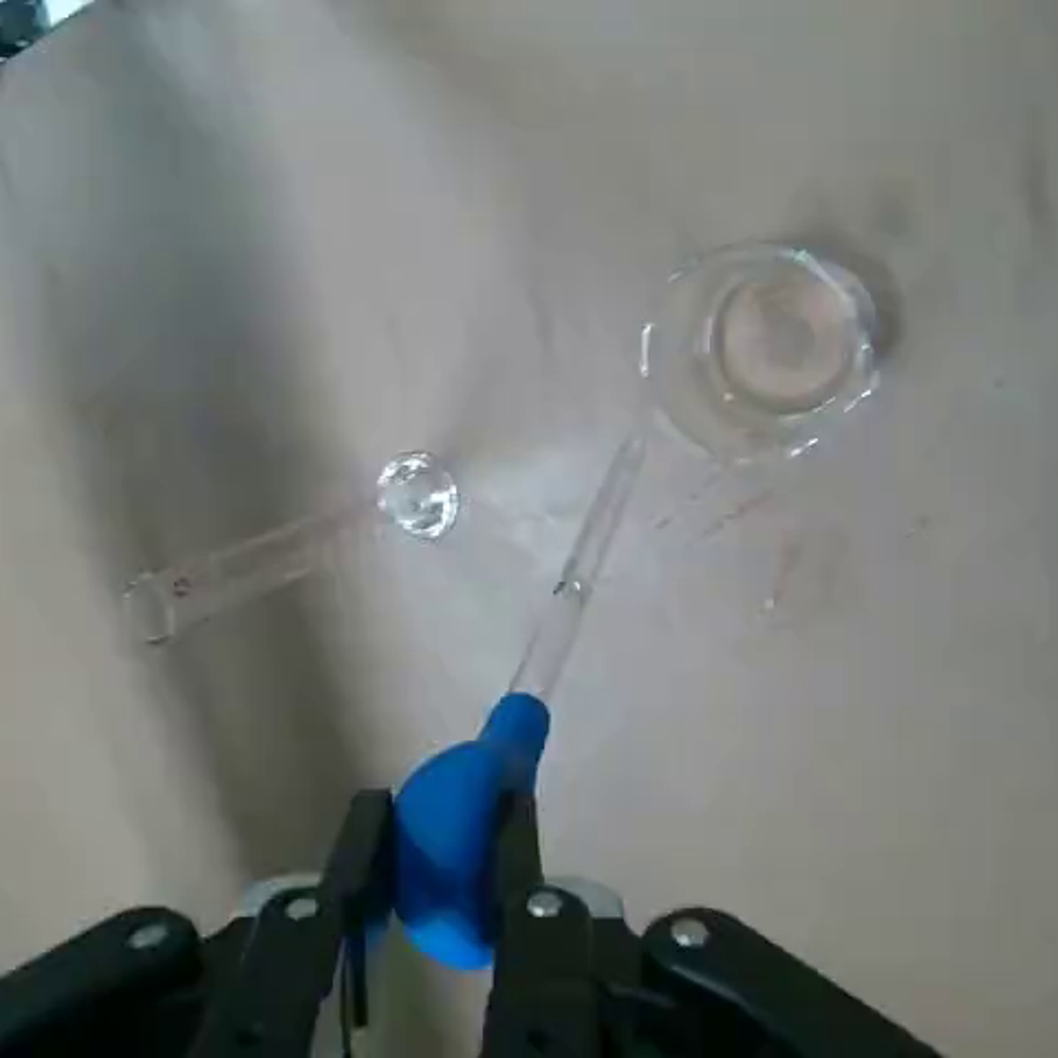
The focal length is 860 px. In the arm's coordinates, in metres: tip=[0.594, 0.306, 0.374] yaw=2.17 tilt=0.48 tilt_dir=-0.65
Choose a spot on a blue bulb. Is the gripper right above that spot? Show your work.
Blue bulb: at (446, 829)
Going straight down, the gripper lands at: (777, 473)
Offset right in the image ≈ 0.006 m, ignoring height (the point only appears left of the landing spot because of the viewpoint)
Offset up in the image ≈ 0.009 m, ignoring height (the point only appears below the landing spot because of the viewpoint)
Image right, in the arm's axes = (cos(yaw), sin(yaw)) = (cos(2.17), sin(2.17)) = (-0.564, 0.826)
Image up, in the arm's axes = (-sin(yaw), cos(yaw)) = (-0.826, -0.564)
Move = offset right × image right + offset up × image up = 0.006 × (-0.564, 0.826) + 0.009 × (-0.826, -0.564) = (-0.011, 0.000) m
New position = tip + move = (0.594, 0.306) + (-0.011, 0.000) = (0.583, 0.306) m
Distance to move = √((-0.011)² + 0.000²) = 0.011 m
Lined up (within 0.02 m)? 0.011 < 0.02, so yes
